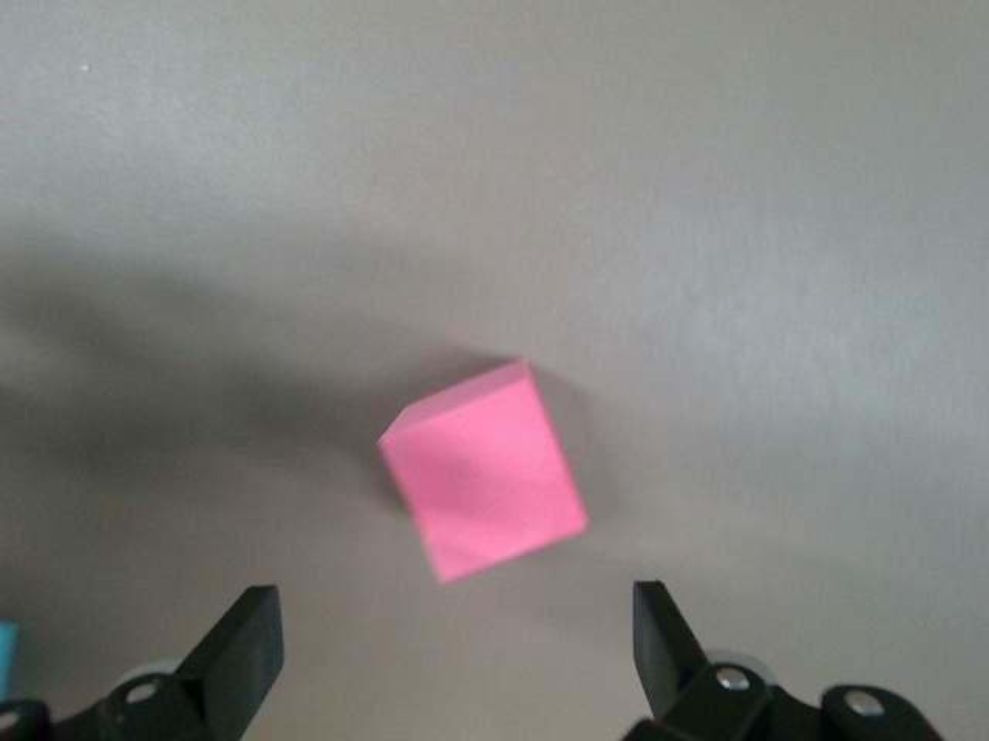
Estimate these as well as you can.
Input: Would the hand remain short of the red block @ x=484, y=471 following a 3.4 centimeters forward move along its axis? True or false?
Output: true
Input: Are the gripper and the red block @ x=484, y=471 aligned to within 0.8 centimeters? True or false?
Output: false
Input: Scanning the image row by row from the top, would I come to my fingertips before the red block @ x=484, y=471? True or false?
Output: false
